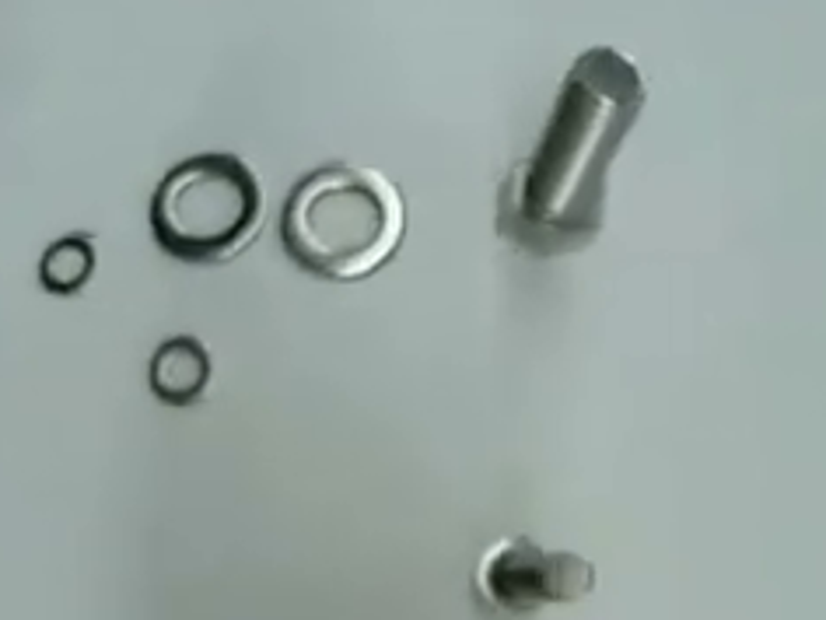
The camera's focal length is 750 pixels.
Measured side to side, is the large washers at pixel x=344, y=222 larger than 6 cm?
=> No.
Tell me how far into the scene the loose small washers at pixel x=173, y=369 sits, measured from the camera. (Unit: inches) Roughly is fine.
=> About 7 in.
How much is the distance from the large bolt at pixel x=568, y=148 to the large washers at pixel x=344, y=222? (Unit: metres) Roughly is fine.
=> Roughly 0.07 m.
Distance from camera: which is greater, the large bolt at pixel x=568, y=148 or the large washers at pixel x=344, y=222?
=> The large washers is deeper.
